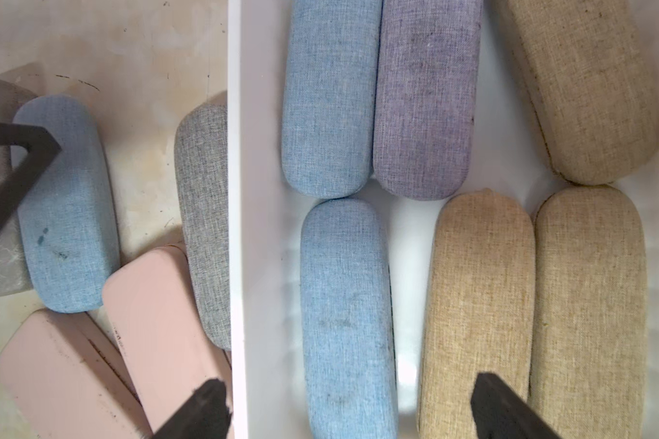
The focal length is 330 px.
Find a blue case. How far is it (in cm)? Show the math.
Location: (343, 243)
Edges: (302, 335), (392, 330)
Span in pixels = √((392 - 302)² + (335 - 330)²) = 90 px
True span ≈ 5.8 cm
Depth = focal length · true span / span in pixels = 330 · 5.8 / 90 = 21.3 cm
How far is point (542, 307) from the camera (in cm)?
19.3
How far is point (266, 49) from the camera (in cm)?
20.8
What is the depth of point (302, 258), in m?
0.222
